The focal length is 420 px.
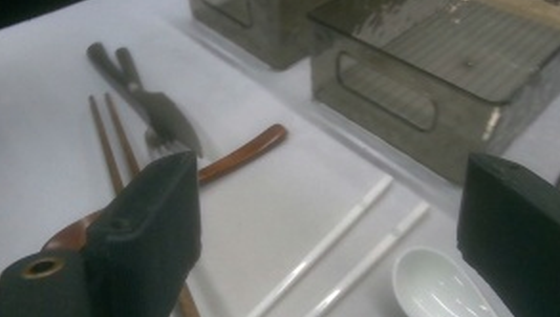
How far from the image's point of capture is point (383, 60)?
26.3 cm

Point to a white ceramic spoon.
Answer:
(450, 308)

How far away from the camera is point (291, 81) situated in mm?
372

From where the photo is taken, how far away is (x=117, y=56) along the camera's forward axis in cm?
41.6

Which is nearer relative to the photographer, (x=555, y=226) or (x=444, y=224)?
(x=555, y=226)

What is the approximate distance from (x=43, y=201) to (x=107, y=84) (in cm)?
13.3

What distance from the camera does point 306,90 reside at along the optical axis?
362mm

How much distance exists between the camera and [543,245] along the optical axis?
0.070m

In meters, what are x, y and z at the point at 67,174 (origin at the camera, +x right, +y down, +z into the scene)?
(-0.159, 0.012, 0.316)

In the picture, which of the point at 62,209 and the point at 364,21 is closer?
the point at 62,209

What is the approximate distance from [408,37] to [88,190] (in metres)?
0.315

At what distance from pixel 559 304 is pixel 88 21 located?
51.3 cm

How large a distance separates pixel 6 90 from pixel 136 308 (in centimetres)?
40.8

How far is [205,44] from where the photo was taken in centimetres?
42.2

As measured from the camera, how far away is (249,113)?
347 millimetres

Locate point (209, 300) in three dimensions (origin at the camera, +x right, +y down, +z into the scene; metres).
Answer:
(-0.040, 0.081, 0.241)

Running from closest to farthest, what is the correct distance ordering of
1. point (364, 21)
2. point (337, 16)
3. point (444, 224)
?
1. point (444, 224)
2. point (337, 16)
3. point (364, 21)

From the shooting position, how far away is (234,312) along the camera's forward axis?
9.26 inches
